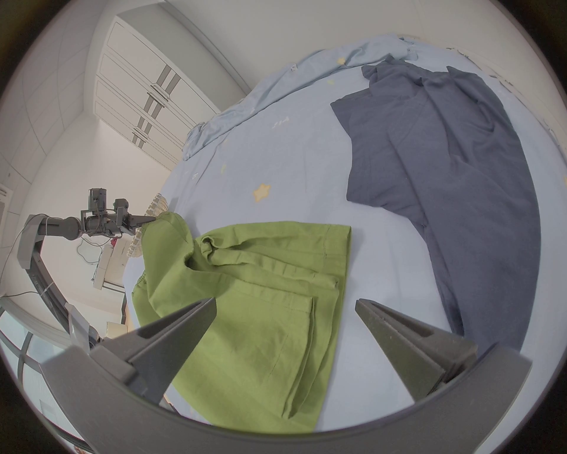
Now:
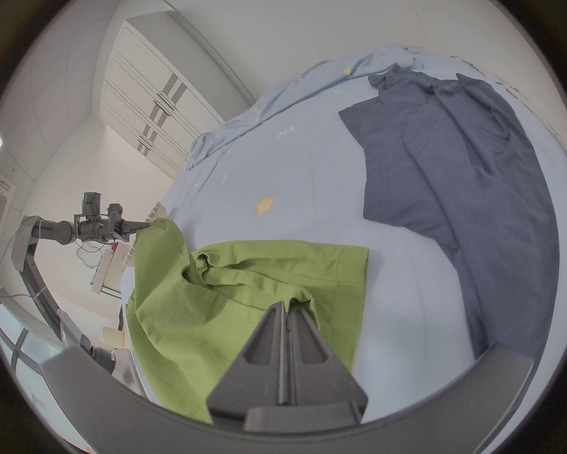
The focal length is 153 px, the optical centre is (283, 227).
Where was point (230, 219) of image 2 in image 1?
[230, 206]
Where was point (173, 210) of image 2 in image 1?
[173, 200]
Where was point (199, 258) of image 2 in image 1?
[204, 242]
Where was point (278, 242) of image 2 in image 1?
[273, 222]
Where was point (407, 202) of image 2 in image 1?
[385, 186]
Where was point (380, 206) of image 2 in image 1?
[361, 189]
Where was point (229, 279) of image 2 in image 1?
[232, 259]
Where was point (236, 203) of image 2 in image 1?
[235, 191]
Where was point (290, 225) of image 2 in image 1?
[284, 208]
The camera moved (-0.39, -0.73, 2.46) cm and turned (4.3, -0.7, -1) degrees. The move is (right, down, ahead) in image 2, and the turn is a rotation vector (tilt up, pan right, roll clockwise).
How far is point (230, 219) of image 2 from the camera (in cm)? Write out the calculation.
Match in image 1: (230, 206)
Lens distortion: small
Without the rotation = (230, 206) rotated by (-4.3, 0.7, 1) degrees = (233, 217)
Shift in x = 233 - 230 = 3 px, too small to triangulate
Depth ~ 26.0 cm
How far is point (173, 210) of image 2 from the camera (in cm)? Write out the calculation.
Match in image 1: (173, 200)
Lens distortion: too large to triangulate
Depth ~ 55.5 cm
